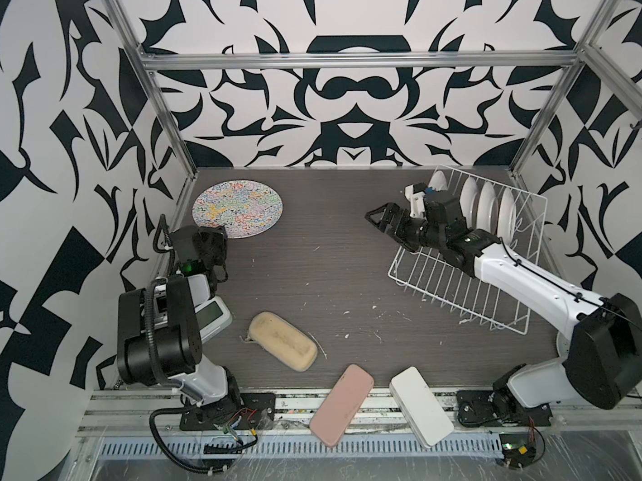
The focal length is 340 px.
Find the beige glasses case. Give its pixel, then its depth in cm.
(283, 340), 81.7 cm
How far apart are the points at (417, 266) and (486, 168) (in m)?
0.545
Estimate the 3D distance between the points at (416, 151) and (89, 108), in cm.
96.3
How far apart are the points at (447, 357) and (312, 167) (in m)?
0.766
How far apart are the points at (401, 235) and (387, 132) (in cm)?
54.4
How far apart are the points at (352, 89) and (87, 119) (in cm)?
69.4
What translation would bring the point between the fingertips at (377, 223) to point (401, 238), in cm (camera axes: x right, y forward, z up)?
4.3, -9.2, -2.7
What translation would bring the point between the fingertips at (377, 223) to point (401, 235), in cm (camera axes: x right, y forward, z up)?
4.2, -9.5, -2.1
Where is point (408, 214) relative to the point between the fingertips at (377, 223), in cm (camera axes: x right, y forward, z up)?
5.8, -8.6, 2.6
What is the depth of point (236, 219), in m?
0.987
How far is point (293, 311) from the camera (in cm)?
90.4
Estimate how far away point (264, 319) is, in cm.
85.1
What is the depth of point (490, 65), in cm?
99.9
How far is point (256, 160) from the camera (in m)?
1.266
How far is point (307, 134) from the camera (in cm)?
117.2
